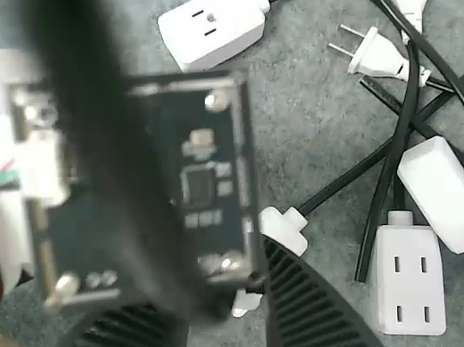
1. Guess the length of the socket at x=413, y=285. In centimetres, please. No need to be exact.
It comes to about 6 cm.
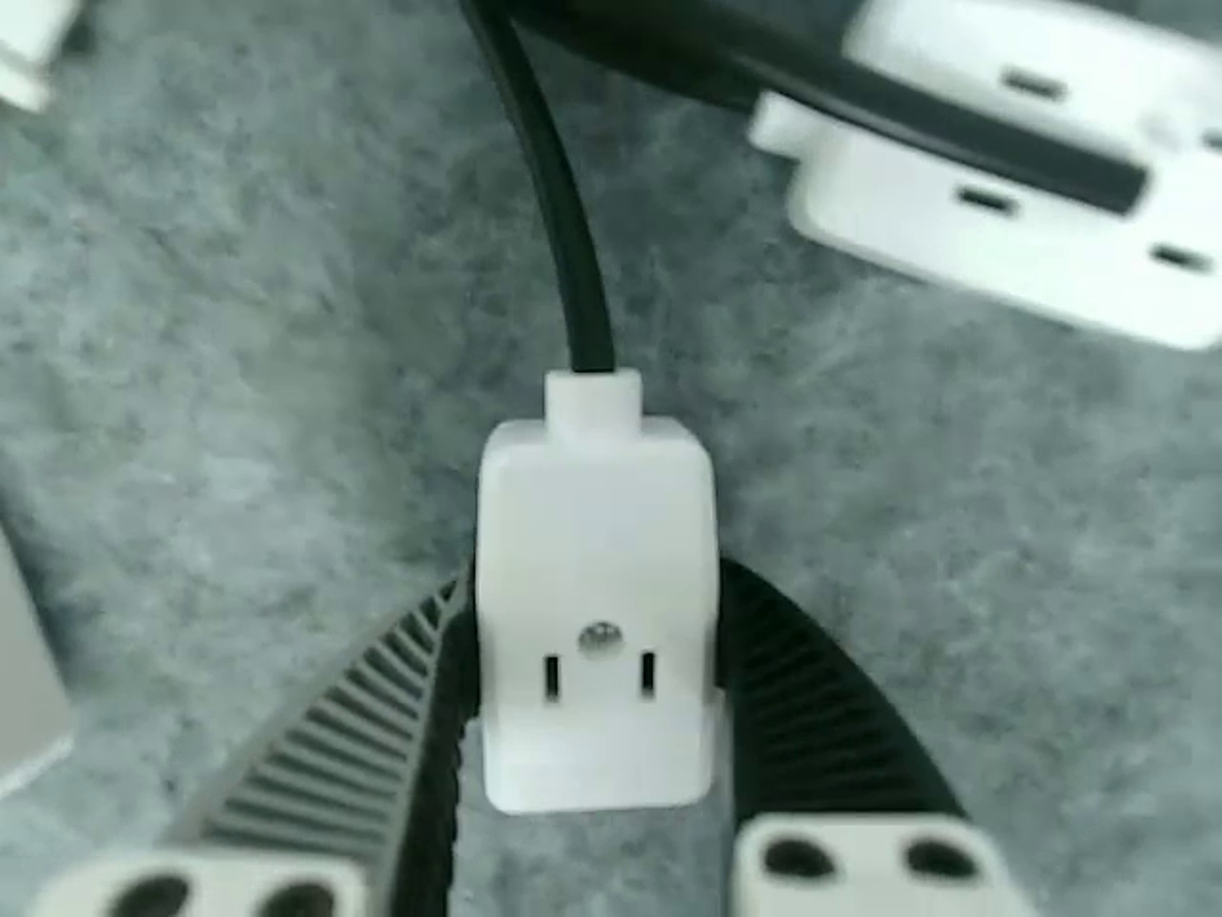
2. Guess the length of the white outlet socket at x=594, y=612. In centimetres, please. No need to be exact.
It comes to about 5 cm.
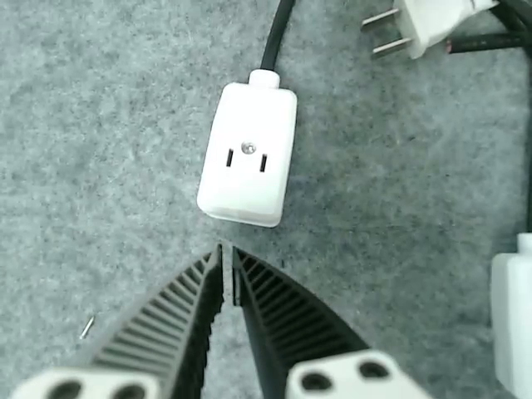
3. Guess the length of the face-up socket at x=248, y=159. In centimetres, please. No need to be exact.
It comes to about 6 cm.
